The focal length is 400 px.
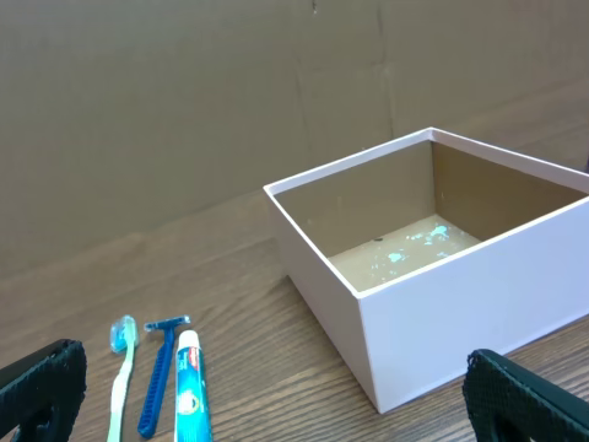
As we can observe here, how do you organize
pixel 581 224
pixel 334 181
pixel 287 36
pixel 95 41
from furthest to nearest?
1. pixel 287 36
2. pixel 95 41
3. pixel 334 181
4. pixel 581 224

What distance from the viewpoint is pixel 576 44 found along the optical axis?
71.0 cm

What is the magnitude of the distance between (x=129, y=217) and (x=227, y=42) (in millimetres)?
290

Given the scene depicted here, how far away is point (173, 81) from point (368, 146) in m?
0.324

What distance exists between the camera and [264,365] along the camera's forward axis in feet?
1.054

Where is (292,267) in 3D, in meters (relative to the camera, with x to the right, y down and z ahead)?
(-0.002, 0.043, 0.373)

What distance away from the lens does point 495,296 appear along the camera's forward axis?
0.830 ft

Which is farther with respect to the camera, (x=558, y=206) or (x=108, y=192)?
(x=108, y=192)

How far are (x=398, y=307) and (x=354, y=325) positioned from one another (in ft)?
0.100

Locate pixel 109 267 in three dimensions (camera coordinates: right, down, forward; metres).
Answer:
(-0.248, 0.062, 0.522)

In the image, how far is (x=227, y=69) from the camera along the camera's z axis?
1.790ft

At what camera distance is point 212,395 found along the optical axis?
305 millimetres

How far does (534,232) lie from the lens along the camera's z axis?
242 millimetres

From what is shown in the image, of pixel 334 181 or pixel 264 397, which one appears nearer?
pixel 264 397

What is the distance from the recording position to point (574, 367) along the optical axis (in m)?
0.265

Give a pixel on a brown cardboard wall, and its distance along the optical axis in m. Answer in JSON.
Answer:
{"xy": [127, 111], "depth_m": 0.527}

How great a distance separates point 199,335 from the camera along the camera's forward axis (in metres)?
0.368

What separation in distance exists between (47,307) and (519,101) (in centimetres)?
78.9
